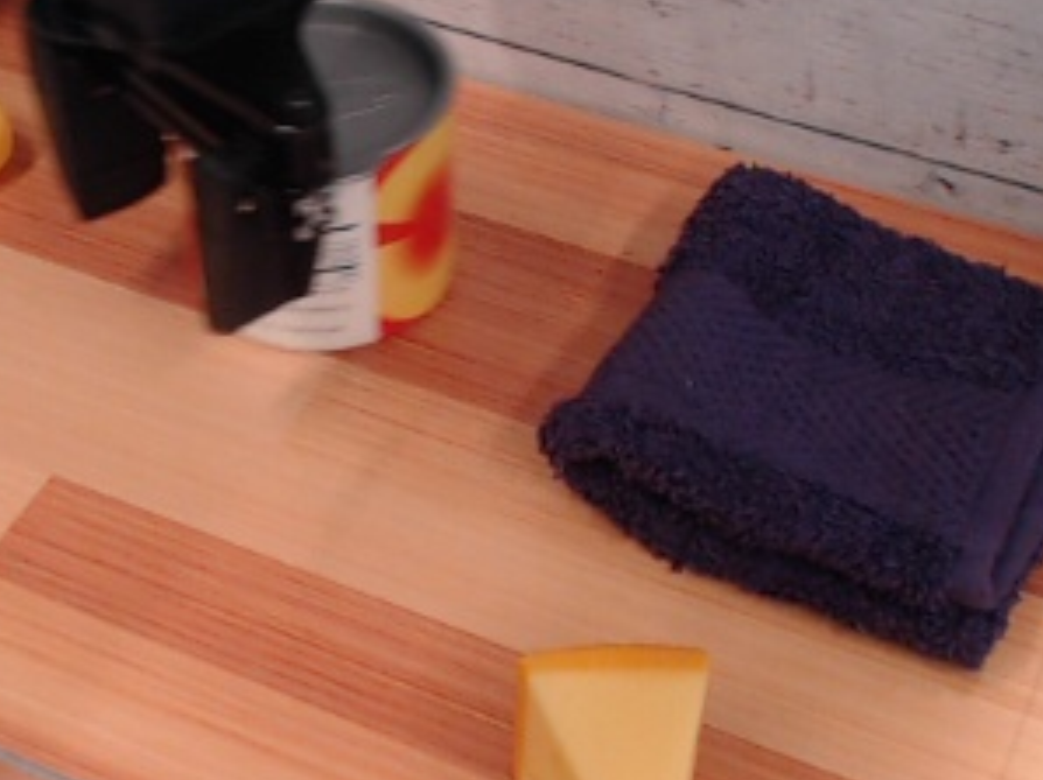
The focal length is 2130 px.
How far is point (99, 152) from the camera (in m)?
0.488
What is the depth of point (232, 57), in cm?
42.5
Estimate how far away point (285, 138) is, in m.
0.425
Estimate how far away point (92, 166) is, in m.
0.489
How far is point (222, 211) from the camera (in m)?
0.431
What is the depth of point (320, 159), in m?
0.435
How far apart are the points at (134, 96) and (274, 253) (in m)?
0.046
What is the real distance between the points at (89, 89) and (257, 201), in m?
0.067
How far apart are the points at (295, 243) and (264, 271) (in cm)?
0.9
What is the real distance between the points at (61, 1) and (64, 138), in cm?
3.1
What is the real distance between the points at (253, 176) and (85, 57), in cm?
6.7
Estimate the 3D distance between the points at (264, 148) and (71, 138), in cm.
7.3
